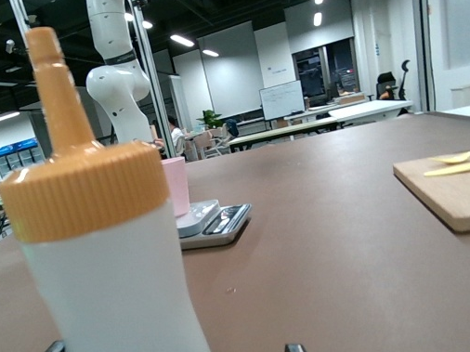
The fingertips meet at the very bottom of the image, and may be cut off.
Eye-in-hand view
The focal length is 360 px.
Q: what move, relative to the hand itself, reaches the pink cup @ x=176, y=171
[m] Digits only. Positive means left and down and forward.
A: [+0.029, -0.088, +0.378]
Q: Gripper-to-small kitchen scale @ x=210, y=225 alignment offset, please. [m] Digits only. Count left and down as positive.
A: [-0.021, -0.010]
Q: What move do the gripper fingers need, in their own frame, to reach the bottle @ x=90, y=215 in m? Digits only. Positive means left and down and forward.
A: [+0.020, -0.068, -0.061]
Q: How far ahead of the fingertips, along the gripper's axis, is the small kitchen scale @ x=210, y=225 in m? Digits only.
A: 0.367
